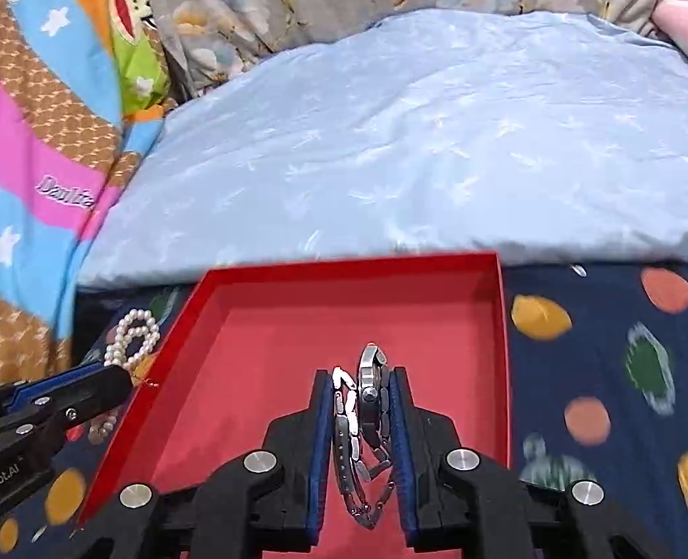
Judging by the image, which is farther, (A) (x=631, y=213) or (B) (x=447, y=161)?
(B) (x=447, y=161)

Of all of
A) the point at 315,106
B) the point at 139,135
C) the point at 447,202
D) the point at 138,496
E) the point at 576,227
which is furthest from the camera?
the point at 139,135

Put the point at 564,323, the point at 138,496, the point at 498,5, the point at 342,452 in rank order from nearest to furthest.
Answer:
the point at 138,496 → the point at 342,452 → the point at 564,323 → the point at 498,5

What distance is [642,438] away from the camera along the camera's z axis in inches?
7.27

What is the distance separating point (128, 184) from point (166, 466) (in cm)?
50.7

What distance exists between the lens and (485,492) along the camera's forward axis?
62 mm

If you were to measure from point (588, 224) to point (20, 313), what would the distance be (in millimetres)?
629

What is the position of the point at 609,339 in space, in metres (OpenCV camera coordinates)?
(0.185, 0.042, 0.240)

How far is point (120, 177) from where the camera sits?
587 millimetres

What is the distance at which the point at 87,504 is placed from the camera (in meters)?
0.19

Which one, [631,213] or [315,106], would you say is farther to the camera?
[315,106]

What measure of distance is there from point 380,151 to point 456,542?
1.432 feet

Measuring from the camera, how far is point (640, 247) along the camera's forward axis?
0.868ft

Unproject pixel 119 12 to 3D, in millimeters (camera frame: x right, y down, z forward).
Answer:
(-530, -620, 693)

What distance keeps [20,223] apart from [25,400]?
480 millimetres

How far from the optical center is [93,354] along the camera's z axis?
385mm

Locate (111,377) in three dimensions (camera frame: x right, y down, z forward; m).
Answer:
(-0.104, 0.043, 0.156)

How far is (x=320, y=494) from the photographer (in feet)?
0.23

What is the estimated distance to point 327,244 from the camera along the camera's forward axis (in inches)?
13.63

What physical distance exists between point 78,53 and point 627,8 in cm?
120.0

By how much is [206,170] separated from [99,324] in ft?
0.84

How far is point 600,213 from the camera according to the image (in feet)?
0.96

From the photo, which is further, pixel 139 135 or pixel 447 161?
pixel 139 135
